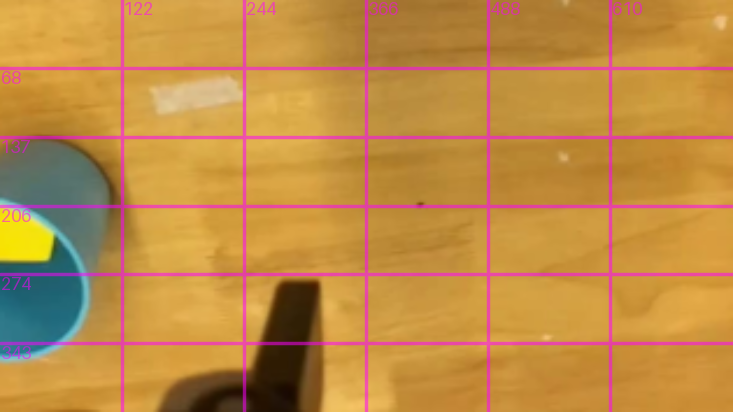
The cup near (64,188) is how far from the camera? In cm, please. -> 39.5 cm.
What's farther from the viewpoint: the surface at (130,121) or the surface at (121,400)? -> The surface at (121,400).
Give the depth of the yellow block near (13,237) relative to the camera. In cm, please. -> 42.6 cm.
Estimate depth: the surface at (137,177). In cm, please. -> 44.3 cm.
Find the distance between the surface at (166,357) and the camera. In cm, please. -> 48.9 cm.
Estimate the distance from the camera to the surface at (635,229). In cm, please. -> 45.0 cm.
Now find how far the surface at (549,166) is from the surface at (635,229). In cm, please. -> 5.7 cm.
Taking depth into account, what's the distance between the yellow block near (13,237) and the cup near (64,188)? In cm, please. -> 5.0 cm.
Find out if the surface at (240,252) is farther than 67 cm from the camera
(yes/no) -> No.
